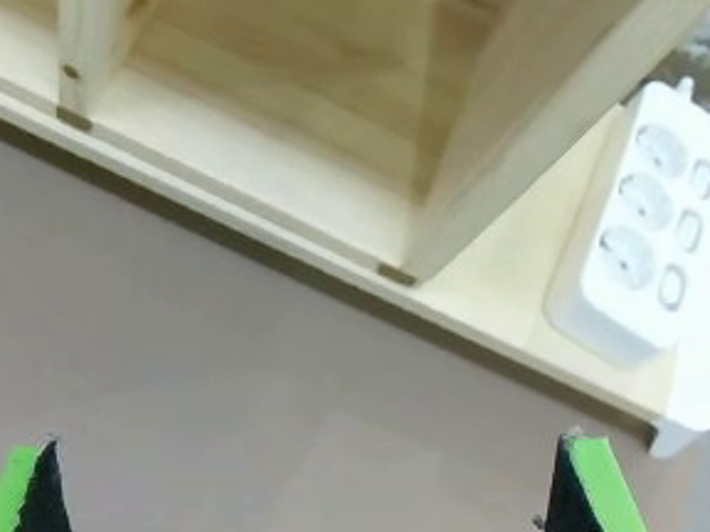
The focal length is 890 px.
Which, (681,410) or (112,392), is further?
(681,410)

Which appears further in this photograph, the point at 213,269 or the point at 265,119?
the point at 213,269

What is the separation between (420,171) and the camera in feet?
1.610

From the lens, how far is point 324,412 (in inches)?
19.52

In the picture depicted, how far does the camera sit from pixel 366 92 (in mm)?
498

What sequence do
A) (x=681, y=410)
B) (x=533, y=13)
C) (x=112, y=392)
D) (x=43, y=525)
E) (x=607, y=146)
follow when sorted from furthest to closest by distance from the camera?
(x=607, y=146) → (x=681, y=410) → (x=112, y=392) → (x=533, y=13) → (x=43, y=525)

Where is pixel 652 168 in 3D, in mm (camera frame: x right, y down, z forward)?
(179, -56, 514)

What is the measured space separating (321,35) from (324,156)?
7.8 centimetres

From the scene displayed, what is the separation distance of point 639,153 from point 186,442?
31.1cm

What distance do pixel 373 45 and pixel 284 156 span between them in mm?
93

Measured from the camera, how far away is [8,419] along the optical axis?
1.450ft

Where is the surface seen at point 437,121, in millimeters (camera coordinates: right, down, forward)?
(48, -82, 504)

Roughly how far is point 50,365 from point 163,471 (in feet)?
0.274

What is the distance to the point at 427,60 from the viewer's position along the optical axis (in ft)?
1.698

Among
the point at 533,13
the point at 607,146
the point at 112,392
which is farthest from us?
the point at 607,146

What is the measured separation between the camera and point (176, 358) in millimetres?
482

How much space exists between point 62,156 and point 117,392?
0.145 m

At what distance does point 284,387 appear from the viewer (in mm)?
495

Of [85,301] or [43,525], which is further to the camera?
[85,301]

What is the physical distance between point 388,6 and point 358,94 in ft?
0.222

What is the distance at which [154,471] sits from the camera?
45.6cm

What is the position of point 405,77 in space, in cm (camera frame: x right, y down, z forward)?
(3.0, -10.9, 50.9)

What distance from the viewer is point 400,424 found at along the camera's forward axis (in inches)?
19.96
